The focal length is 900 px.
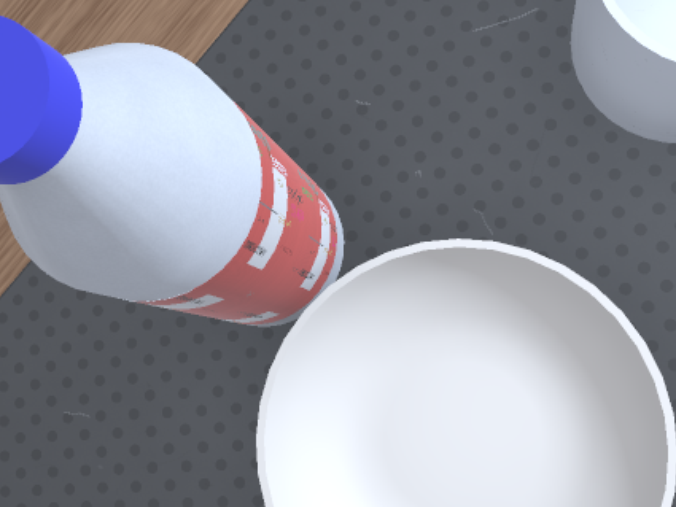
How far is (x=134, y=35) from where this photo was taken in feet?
4.36

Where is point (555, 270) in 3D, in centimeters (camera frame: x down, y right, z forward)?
(0.6, 7.5, 31.1)

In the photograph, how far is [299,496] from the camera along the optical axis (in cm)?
32.8

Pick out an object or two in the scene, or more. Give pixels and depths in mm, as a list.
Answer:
- bowl (466, 450): 334 mm
- bottle (126, 172): 195 mm

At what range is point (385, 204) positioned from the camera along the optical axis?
35.7 centimetres

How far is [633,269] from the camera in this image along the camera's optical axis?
1.102 ft

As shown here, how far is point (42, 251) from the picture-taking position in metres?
0.21

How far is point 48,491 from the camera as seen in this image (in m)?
0.37

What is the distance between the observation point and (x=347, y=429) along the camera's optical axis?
342 mm

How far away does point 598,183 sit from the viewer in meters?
0.34
